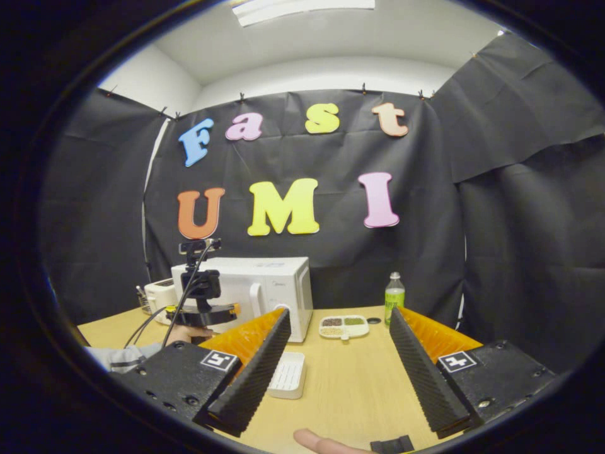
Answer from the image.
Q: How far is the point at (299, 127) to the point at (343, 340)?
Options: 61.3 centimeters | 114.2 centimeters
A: 114.2 centimeters
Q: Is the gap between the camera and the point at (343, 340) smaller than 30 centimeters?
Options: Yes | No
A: No
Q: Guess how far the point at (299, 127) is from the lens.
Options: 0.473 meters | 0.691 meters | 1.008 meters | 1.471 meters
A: 1.008 meters
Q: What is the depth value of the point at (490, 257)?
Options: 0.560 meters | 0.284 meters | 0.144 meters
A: 0.560 meters
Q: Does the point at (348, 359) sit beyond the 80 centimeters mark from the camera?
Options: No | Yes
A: No
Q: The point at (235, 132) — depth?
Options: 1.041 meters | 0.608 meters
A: 1.041 meters
